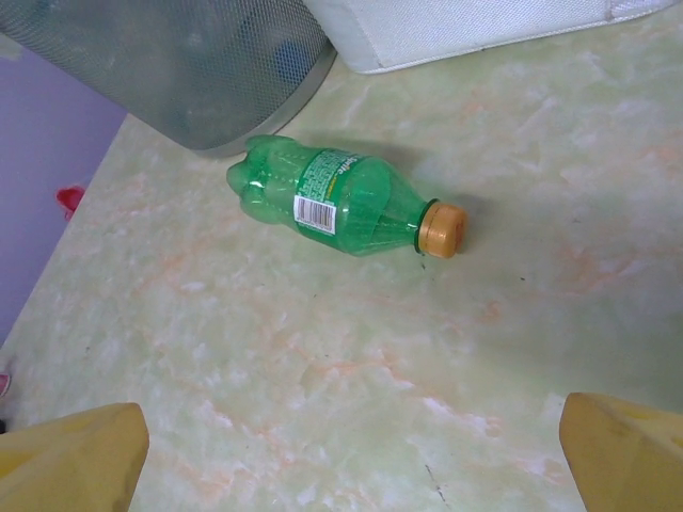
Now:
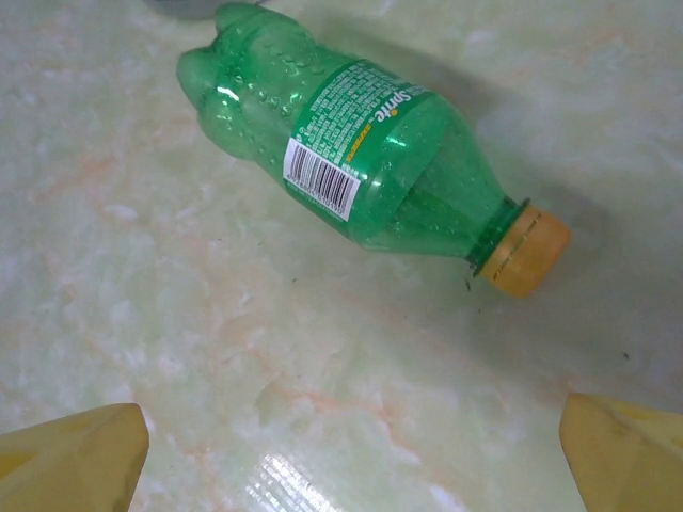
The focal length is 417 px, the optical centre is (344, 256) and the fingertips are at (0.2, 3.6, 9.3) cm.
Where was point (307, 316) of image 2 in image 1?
[327, 315]
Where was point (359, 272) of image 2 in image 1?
[355, 278]
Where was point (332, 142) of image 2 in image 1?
[317, 191]
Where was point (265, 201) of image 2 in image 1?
[289, 253]
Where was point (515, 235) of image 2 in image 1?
[429, 217]
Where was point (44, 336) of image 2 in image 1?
[144, 386]
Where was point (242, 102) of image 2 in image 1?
[266, 186]
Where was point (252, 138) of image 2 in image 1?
[274, 204]
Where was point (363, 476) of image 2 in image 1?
[378, 407]
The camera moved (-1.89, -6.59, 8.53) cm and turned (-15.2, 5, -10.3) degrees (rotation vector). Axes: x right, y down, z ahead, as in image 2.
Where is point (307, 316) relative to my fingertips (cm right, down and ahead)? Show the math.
Match in image 1: (327, 315)
Lens distortion: small
Corrected for the turn = (327, 315) rotated by (15.2, -5, 10.3) degrees = (290, 197)
Disparity in y = 197 − 316 = -119 px
Pixels from centre = 197 − 256 = -59 px
Depth = (focal length × move down − pixels from centre × move ahead) / disparity = (417 × (-6.59) − (-59) × 8.53) / (-119) = (-2748.03 − (-503.27)) / (-119) = -2244.76 / (-119) = 18.9 cm
Right of the camera = (x − centre x) × depth / focal length = (307 − 344) × 18.9 / 417 = -1.7 cm
Down from the camera = (y − centre y) × depth / focal length = (316 − 256) × 18.9 / 417 = 2.7 cm
Offset = (right, down, depth) − fingertips = (-1.7, 2.7, 18.9) − (0.2, 3.6, 9.3) = (-1.9, -0.9, 9.6) cm
Between the fingers? no
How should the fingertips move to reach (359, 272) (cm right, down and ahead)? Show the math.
Match in image 1: (355, 278)
Lens distortion: small
Corrected for the turn = (355, 278) rotated by (15.2, -5, 10.3) degrees = (324, 165)
Disparity in y = 165 − 272 = -107 px
Pixels from centre = 165 − 256 = -91 px
Depth = (focal length × move down − pixels from centre × move ahead) / disparity = (417 × (-6.59) − (-91) × 8.53) / (-107) = (-2748.03 − (-776.23)) / (-107) = -1971.8 / (-107) = 18.4 cm
Right of the camera = (x − centre x) × depth / focal length = (359 − 344) × 18.4 / 417 = 0.7 cm
Down from the camera = (y − centre y) × depth / focal length = (272 − 256) × 18.4 / 417 = 0.7 cm
Offset = (right, down, depth) − fingertips = (0.7, 0.7, 18.4) − (0.2, 3.6, 9.3) = (0.5, -2.9, 9.1) cm
Between the fingers? no
